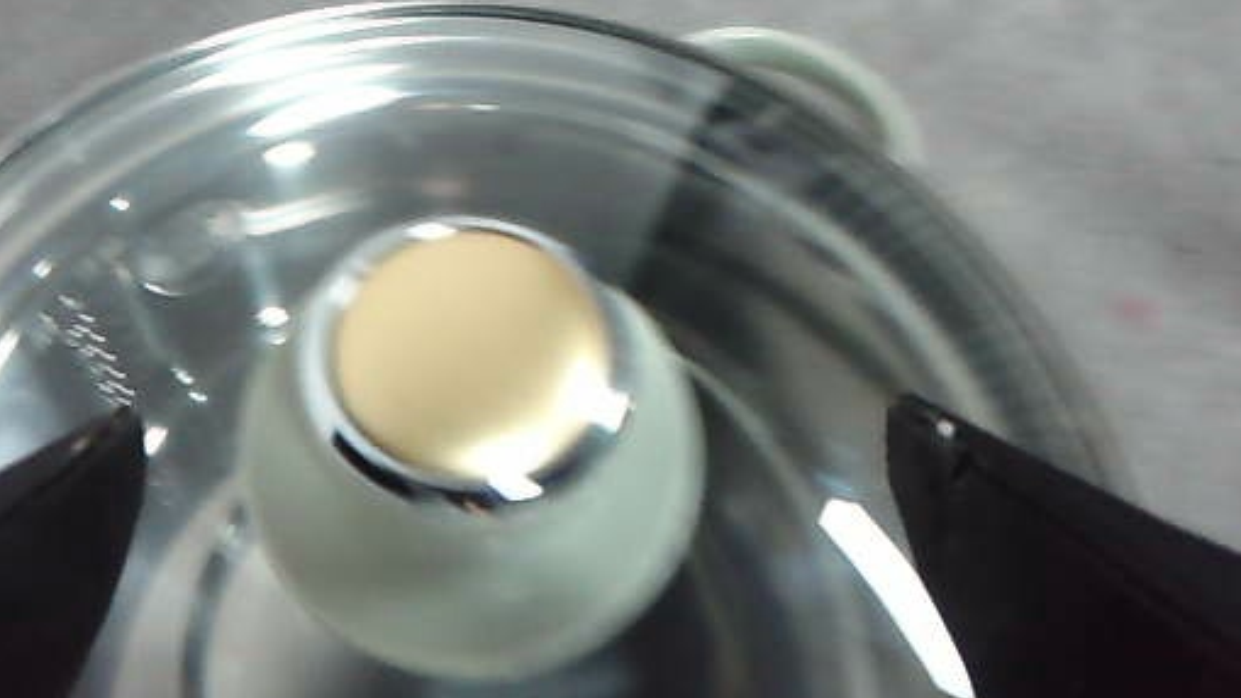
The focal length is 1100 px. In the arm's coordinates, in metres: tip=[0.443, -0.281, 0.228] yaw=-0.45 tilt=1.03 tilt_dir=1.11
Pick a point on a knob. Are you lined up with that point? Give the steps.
Knob: at (476, 445)
Spot straight below the gripper: (516, 522)
Gap right in the picture ≈ -0.006 m
Gap up in the picture ≈ 0.009 m
Picture right, in the arm's axes = (cos(yaw), sin(yaw)) = (cos(-0.45), sin(-0.45)) = (0.900, -0.435)
Picture up, in the arm's axes = (-sin(yaw), cos(yaw)) = (0.435, 0.900)
Move = gap right * picture right + gap up * picture up = -0.006 * (0.900, -0.435) + 0.009 * (0.435, 0.900) = (-0.001, 0.011) m
Target = tip + move = (0.443, -0.281) + (-0.001, 0.011) = (0.442, -0.270) m
Length of the move = sqrt((-0.001)^2 + 0.011^2) = 0.011 m
Lined up (within 0.02 m)? 0.011 < 0.02, so yes
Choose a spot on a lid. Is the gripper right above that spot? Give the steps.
Lid: at (162, 237)
Spot straight below the gripper: (516, 522)
Gap right in the picture ≈ -0.078 m
Gap up in the picture ≈ 0.087 m
Picture right, in the arm's axes = (cos(yaw), sin(yaw)) = (cos(-0.45), sin(-0.45)) = (0.900, -0.435)
Picture up, in the arm's axes = (-sin(yaw), cos(yaw)) = (0.435, 0.900)
Move = gap right * picture right + gap up * picture up = -0.078 * (0.900, -0.435) + 0.087 * (0.435, 0.900) = (-0.032, 0.112) m
Target = tip + move = (0.443, -0.281) + (-0.032, 0.112) = (0.411, -0.169) m
Length of the move = sqrt((-0.032)^2 + 0.112^2) = 0.116 m
Lined up (within 0.02 m)? 0.116 >= 0.02, so no
